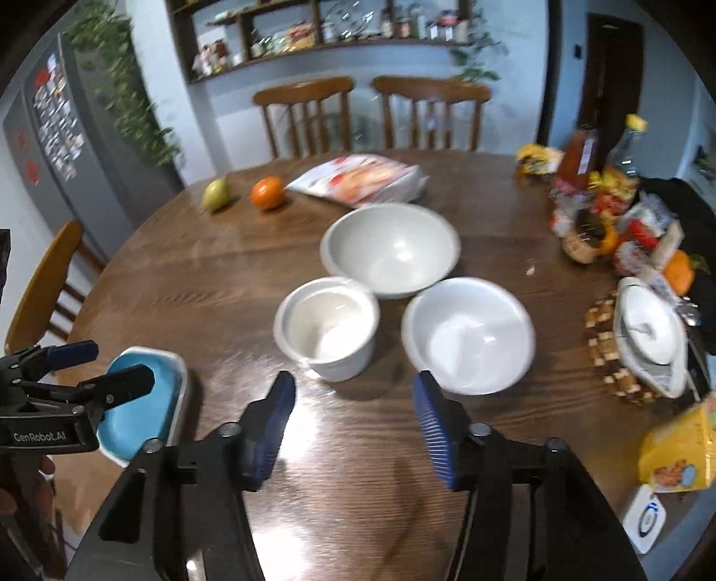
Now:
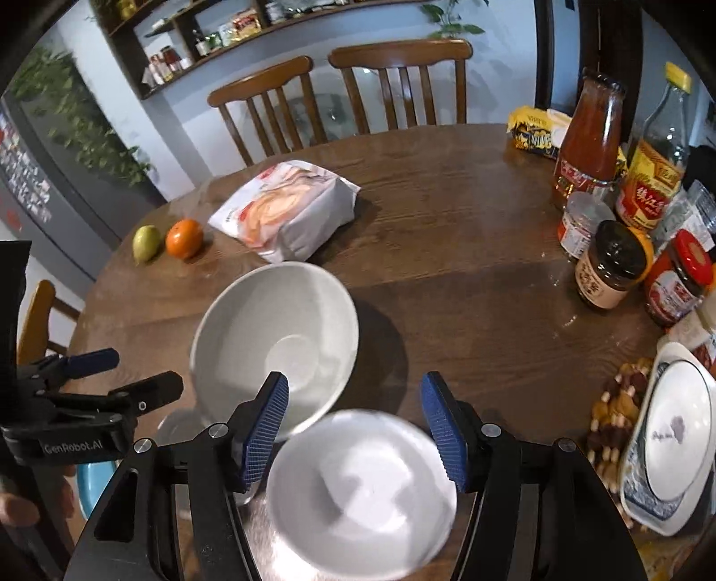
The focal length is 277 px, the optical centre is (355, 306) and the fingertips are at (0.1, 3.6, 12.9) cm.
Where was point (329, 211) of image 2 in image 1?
[411, 186]
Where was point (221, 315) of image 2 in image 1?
[343, 231]
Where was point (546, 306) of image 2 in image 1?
[542, 262]
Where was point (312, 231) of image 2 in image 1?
[399, 196]
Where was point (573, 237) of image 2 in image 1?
[560, 223]
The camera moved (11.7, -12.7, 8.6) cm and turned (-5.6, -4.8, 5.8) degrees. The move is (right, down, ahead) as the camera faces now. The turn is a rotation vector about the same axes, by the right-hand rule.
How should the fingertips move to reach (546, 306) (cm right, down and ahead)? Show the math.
Same point in image 1: (542, 262)
Lens distortion: too large to triangulate
Depth by eye ≈ 20.9 cm
Right of the camera ≈ 17.5 cm
Down from the camera ≈ 0.1 cm
From the fingertips = (right, down, depth) − fingertips = (17.5, 0.1, 20.9) − (0.1, 3.6, 12.9) = (17.4, -3.5, 8.0) cm
Is that point where the fingertips would close? no
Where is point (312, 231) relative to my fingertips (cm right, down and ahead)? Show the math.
Same point in image 1: (399, 196)
Lens distortion: small
Corrected for the turn = (399, 196) rotated by (5.6, 4.8, -5.8) degrees = (412, 156)
Shift in x = 412 − 312 = 100 px
Pixels from centre = 412 − 355 = 57 px
Depth = (focal length × move right − pixels from centre × move ahead) ÷ shift = (277 × 11.7 − 57 × 8.6) ÷ 100 = (3240.9 − 490.2) ÷ 100 = 2750.7 ÷ 100 = 27.5 cm
Right of the camera ≈ -4.5 cm
Down from the camera ≈ -7.7 cm
From the fingertips = (right, down, depth) − fingertips = (-4.5, -7.7, 27.5) − (0.1, 3.6, 12.9) = (-4.6, -11.3, 14.6) cm
Is that point where the fingertips would close? no
